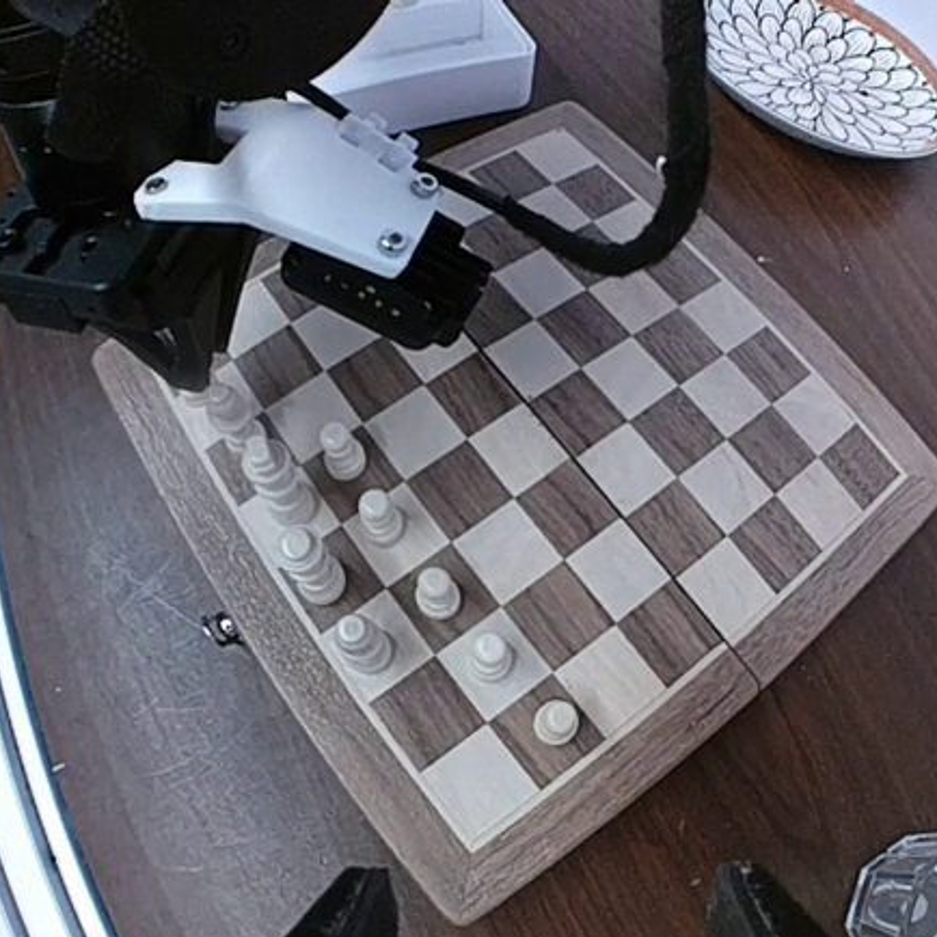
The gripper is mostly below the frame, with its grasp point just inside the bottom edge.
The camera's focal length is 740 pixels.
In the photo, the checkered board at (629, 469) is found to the right of the gripper.
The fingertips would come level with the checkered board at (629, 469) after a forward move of 20.8 cm.
